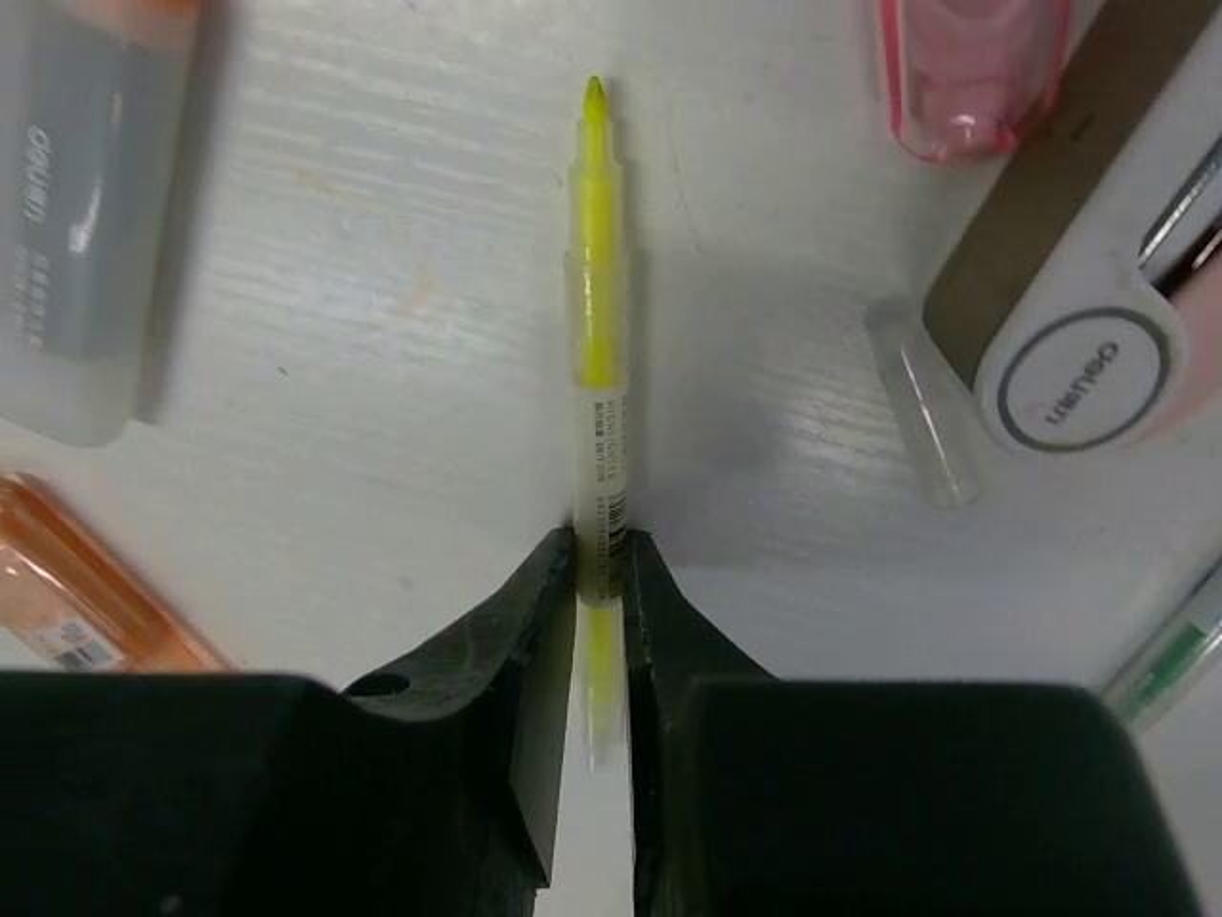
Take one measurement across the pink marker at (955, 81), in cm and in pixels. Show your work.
True size ≈ 2.1 cm
Edges: (886, 81), (1058, 81)
Size in the image = 1058 − 886 = 172 px
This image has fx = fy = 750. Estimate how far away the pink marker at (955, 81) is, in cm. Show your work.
Distance from the camera = focal length × true size ÷ size in the image = 750 × 2.1 ÷ 172 = 9.2 cm
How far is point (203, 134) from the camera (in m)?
0.112
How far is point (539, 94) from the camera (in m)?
0.106
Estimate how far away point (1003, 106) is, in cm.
9.4
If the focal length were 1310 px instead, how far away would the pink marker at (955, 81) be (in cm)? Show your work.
Distance from the camera = focal length × true size ÷ size in the image = 1310 × 2.1 ÷ 172 = 16.0 cm
